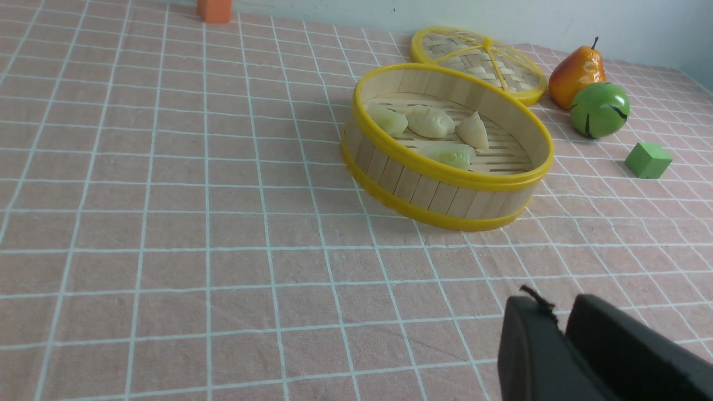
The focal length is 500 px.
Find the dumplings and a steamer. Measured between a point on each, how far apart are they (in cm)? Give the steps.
Dumplings: at (429, 121), depth: about 56.0 cm
Steamer: at (445, 198), depth: about 48.2 cm
Gap across the image: about 8.8 cm
Depth gap = 56.0 - 48.2 = 7.8 cm
Distance = sqrt(gap across the image^2 + depth gap^2) = sqrt(8.8^2 + 7.8^2) = 11.8 cm
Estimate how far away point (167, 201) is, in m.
0.440
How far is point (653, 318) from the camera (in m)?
0.498
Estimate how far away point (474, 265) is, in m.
0.481
